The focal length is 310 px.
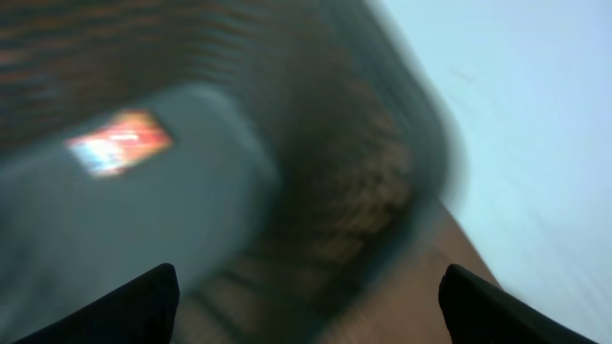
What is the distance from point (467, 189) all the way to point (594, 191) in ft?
0.581

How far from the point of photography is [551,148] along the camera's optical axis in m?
0.437

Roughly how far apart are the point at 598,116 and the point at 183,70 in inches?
20.79

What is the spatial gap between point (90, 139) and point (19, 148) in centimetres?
6.2

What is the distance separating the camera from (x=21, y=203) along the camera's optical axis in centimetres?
31.7

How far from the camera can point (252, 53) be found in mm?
357

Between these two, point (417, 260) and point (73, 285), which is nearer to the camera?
point (73, 285)

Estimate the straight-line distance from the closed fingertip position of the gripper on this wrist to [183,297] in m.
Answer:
0.296

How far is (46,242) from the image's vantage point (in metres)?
0.317

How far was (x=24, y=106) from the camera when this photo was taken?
27.9 cm

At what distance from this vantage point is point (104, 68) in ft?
0.993

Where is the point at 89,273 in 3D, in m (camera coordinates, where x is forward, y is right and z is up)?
(0.325, -0.232, -0.107)

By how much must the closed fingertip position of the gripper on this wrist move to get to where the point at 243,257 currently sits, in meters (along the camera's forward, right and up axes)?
(0.276, -0.077, -0.068)

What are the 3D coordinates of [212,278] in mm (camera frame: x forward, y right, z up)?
(355, -109, -121)

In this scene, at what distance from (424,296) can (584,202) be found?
0.923 feet

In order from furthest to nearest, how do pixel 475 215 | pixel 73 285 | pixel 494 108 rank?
1. pixel 475 215
2. pixel 494 108
3. pixel 73 285

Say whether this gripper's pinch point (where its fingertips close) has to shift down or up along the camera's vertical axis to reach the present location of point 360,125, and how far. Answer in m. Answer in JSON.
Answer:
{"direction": "up", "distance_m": 0.084}

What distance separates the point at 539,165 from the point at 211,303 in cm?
48.7

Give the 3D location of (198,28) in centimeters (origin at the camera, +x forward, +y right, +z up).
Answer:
(34.0, -12.1, 15.9)

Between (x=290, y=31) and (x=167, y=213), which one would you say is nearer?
(x=290, y=31)

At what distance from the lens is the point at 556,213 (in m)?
0.478

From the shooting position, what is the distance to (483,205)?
22.16 inches

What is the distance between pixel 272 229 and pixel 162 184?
0.147 meters

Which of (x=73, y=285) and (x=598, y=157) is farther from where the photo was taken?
(x=598, y=157)

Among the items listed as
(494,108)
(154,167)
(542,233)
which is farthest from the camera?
(542,233)

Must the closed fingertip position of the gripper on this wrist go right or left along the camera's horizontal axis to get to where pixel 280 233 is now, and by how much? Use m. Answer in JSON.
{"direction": "left", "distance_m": 0.033}

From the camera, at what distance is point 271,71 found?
1.169 ft
